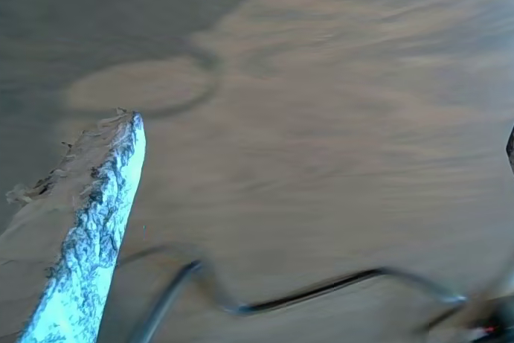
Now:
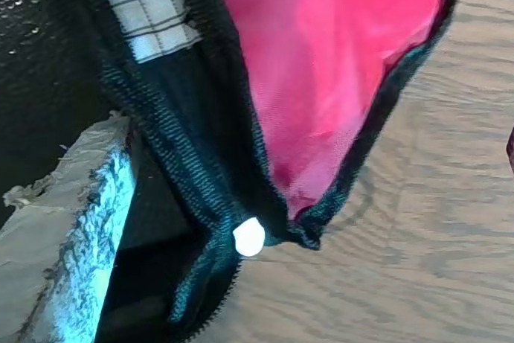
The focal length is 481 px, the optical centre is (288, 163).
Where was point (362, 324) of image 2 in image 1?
[201, 149]
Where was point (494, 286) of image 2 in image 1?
[327, 87]
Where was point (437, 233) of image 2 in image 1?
[256, 33]
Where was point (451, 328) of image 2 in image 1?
[293, 138]
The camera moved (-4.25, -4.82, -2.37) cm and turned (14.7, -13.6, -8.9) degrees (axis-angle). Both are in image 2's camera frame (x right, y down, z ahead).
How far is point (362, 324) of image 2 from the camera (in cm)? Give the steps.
In image 1: (201, 149)
Lens distortion: small
Corrected for the turn = (201, 149) rotated by (-14.7, 13.6, 8.9) degrees = (309, 269)
Shift in y = 269 - 324 = -55 px
Pixels from centre = 269 - 163 = 106 px
Depth = (focal length · move down - pixels from centre · move ahead) / shift = (481 · (-4.82) - 106 · (-2.37)) / (-55) = (-2318.42 - (-251.22)) / (-55) = -2067.2 / (-55) = 37.6 cm
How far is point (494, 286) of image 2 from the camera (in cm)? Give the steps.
In image 1: (327, 87)
Lens distortion: small
Corrected for the turn = (327, 87) rotated by (-14.7, 13.6, 8.9) degrees = (448, 227)
Shift in y = 227 - 286 = -59 px
Pixels from centre = 227 - 163 = 64 px
Depth = (focal length · move down - pixels from centre · move ahead) / shift = (481 · (-4.82) - 64 · (-2.37)) / (-59) = (-2318.42 - (-151.68)) / (-59) = -2166.74 / (-59) = 36.7 cm
